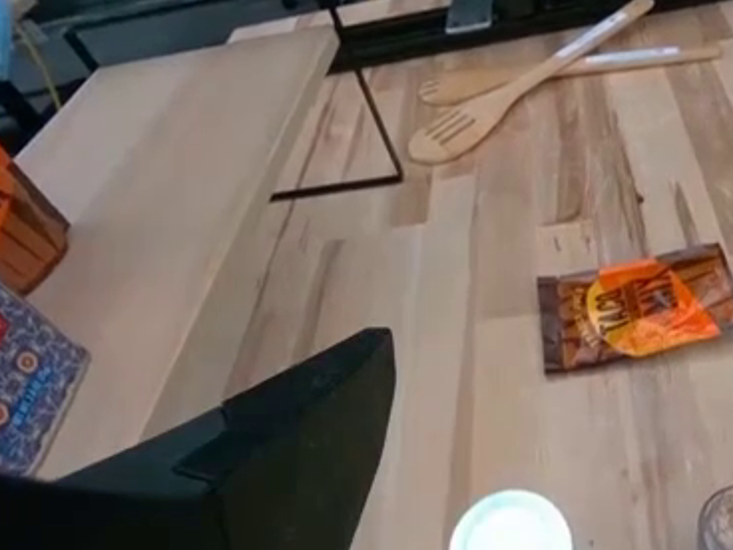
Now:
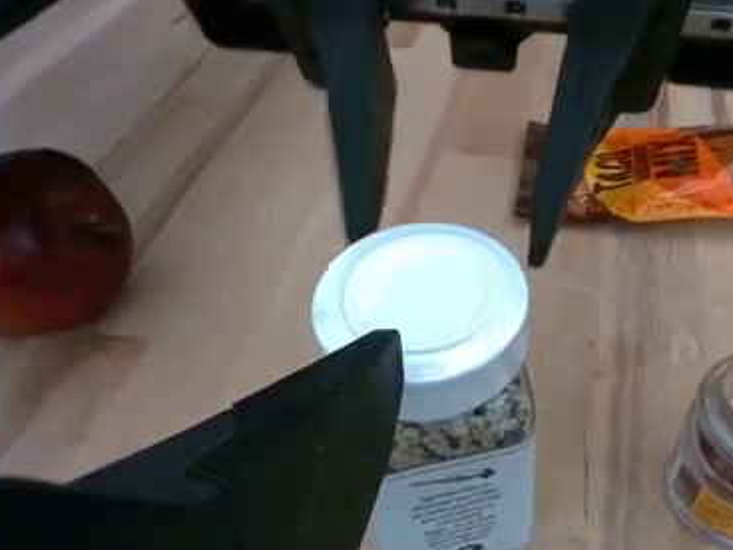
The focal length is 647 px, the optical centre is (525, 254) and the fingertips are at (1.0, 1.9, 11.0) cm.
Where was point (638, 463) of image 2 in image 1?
out of view
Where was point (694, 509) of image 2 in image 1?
out of view
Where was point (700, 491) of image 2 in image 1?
out of view
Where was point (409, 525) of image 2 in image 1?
out of view
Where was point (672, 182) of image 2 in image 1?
[658, 317]
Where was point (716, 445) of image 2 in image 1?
out of view
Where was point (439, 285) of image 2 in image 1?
[515, 545]
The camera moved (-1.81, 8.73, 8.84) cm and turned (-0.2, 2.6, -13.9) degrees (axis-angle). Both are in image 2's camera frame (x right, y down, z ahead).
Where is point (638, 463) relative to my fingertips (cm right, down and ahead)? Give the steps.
Same point in image 1: out of view, so can't triangulate
Depth by eye ≈ 22.0 cm
Right of the camera = (x - centre x) × depth / focal length = (638 - 525) × 22.0 / 647 = 3.8 cm
Down from the camera = (y - centre y) × depth / focal length = (463 - 254) × 22.0 / 647 = 7.1 cm
Offset = (right, down, depth) - fingertips = (3.8, 7.1, 22.0) - (1.0, 1.9, 11.0) = (2.8, 5.2, 11.0) cm
Between the fingers? no
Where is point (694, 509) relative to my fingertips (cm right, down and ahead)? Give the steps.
Same point in image 1: out of view, so can't triangulate
Depth by eye ≈ 19.7 cm
Right of the camera = (x - centre x) × depth / focal length = (694 - 525) × 19.7 / 647 = 5.1 cm
Down from the camera = (y - centre y) × depth / focal length = (509 - 254) × 19.7 / 647 = 7.8 cm
Offset = (right, down, depth) - fingertips = (5.1, 7.8, 19.7) - (1.0, 1.9, 11.0) = (4.1, 5.9, 8.7) cm
Between the fingers? no
